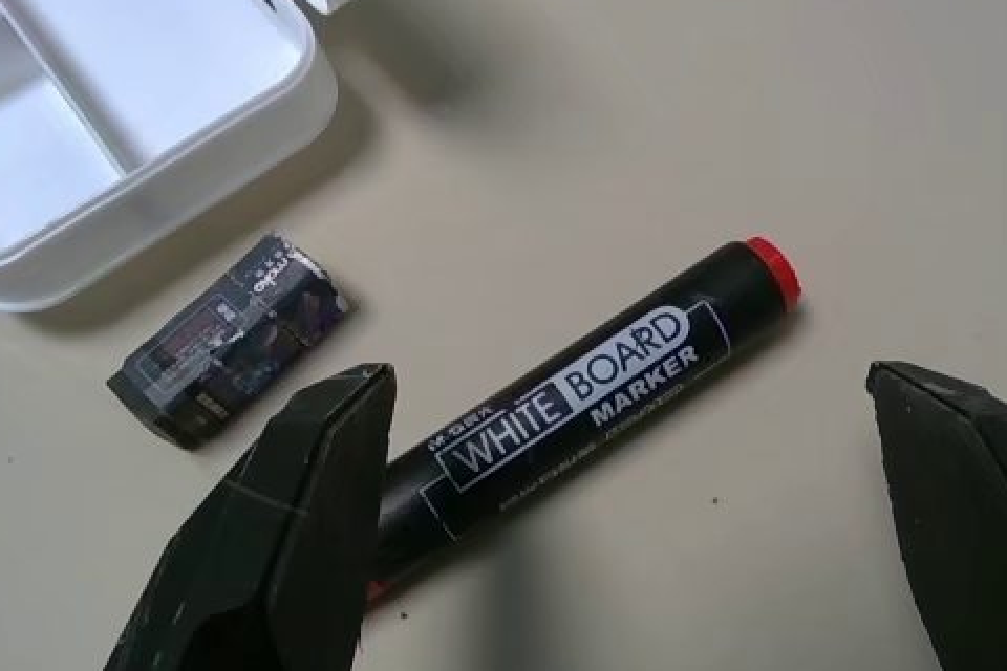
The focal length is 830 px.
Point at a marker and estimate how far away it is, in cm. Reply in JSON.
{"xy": [580, 399], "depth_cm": 14.2}
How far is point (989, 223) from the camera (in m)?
0.168
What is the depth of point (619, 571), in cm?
14.7
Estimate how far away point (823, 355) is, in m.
0.160
